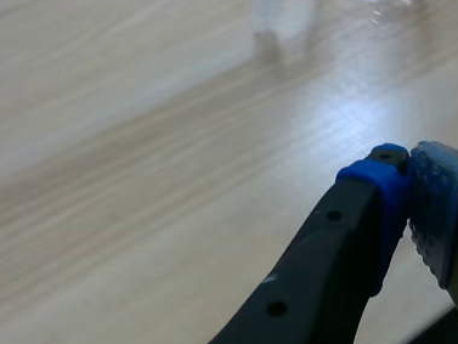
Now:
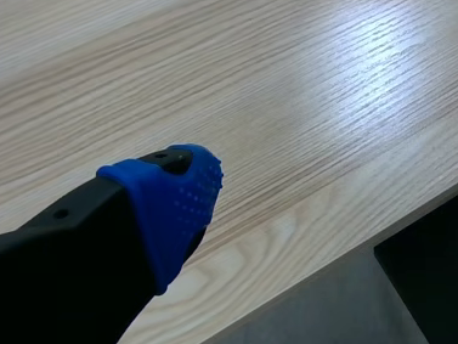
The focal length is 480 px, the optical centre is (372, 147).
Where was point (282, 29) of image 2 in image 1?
[267, 134]
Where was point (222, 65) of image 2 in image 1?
[205, 175]
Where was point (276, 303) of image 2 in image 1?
out of view
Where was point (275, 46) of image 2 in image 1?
[260, 153]
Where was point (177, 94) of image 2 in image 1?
[157, 210]
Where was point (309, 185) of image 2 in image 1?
hidden
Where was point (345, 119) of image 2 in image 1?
hidden
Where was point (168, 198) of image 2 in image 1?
on the gripper
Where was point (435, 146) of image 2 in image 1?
hidden
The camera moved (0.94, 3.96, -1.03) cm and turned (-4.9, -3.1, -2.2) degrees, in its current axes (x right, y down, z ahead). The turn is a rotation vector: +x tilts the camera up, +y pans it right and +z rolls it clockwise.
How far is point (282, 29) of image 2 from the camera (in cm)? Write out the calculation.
Same point in image 1: (267, 134)
Lens distortion: small
Corrected for the turn = (267, 134) rotated by (4.9, 3.1, 2.2) degrees = (295, 90)
Shift in y = 90 - 29 = 61 px
Pixels from centre = 90 - 147 = -57 px
Depth = (focal length * move down - pixels from centre * move ahead) / shift = (480 * 3.96 - (-57) * (-1.03)) / 61 = (1900.8 - 58.71) / 61 = 1842.09 / 61 = 30.2 cm
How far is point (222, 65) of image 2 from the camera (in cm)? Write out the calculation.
Same point in image 1: (205, 175)
Lens distortion: small
Corrected for the turn = (205, 175) rotated by (4.9, 3.1, 2.2) degrees = (234, 128)
Shift in y = 128 - 65 = 63 px
Pixels from centre = 128 - 147 = -19 px
Depth = (focal length * move down - pixels from centre * move ahead) / shift = (480 * 3.96 - (-19) * (-1.03)) / 63 = (1900.8 - 19.57) / 63 = 1881.23 / 63 = 29.9 cm
